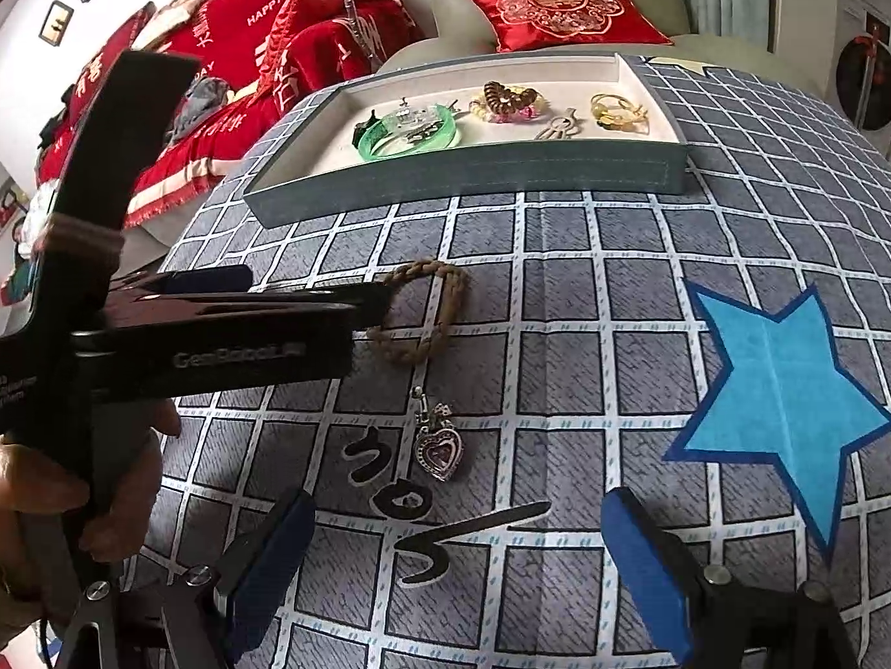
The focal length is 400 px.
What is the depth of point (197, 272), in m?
0.171
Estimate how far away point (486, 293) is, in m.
0.180
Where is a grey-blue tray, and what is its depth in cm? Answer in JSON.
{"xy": [466, 177], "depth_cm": 20.7}
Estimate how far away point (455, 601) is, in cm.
12.1
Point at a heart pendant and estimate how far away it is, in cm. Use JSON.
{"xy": [438, 449], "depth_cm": 14.6}
